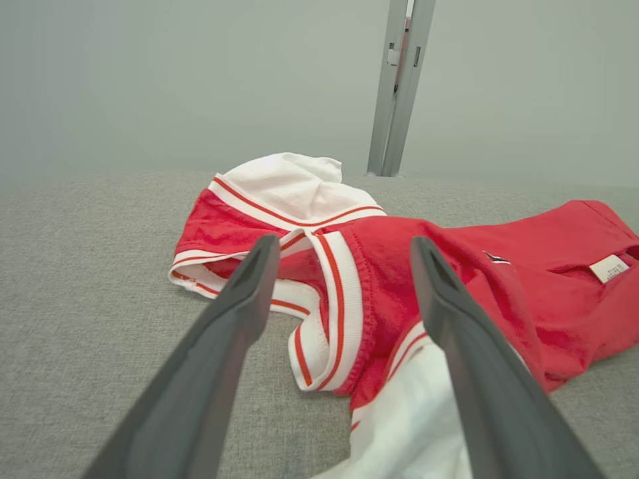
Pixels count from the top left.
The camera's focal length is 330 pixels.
At what distance from the camera does the garment at x=507, y=280 appear in millimetres? Answer in JSON.
=> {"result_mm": 157}
Relative to the spot at pixel x=319, y=462, how far back does the spot at pixel x=581, y=52 sit in millimetres? Answer in JSON.
=> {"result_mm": 437}
distance the spot at pixel x=21, y=95 and the spot at pixel x=483, y=128
(Unit: millimetres) Answer in JSON.
=> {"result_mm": 922}
